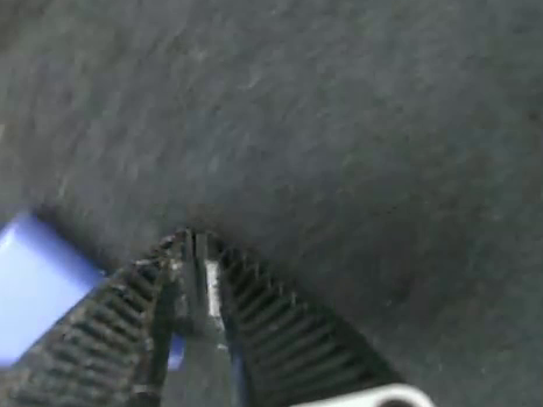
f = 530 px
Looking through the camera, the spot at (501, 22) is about 10.2 centimeters away.
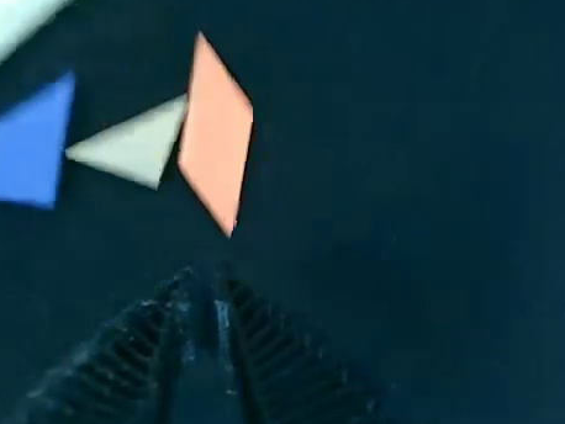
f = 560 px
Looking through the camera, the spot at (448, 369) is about 27.8 centimeters away.
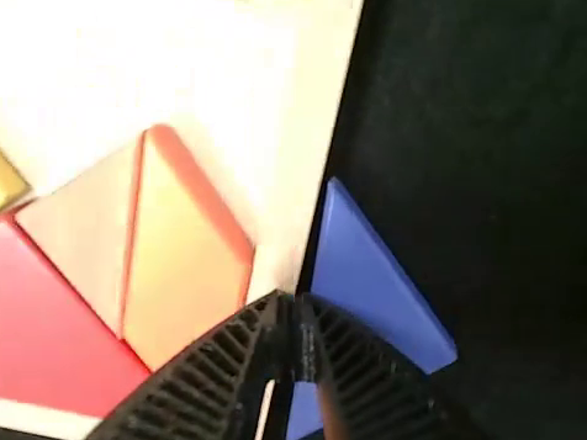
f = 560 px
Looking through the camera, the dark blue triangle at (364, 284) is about 12.0 centimeters away.
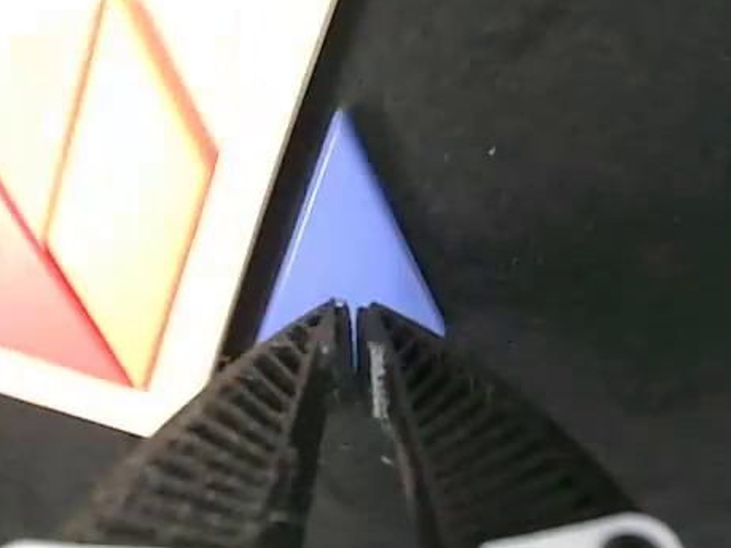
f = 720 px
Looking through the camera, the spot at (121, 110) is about 12.9 centimeters away.
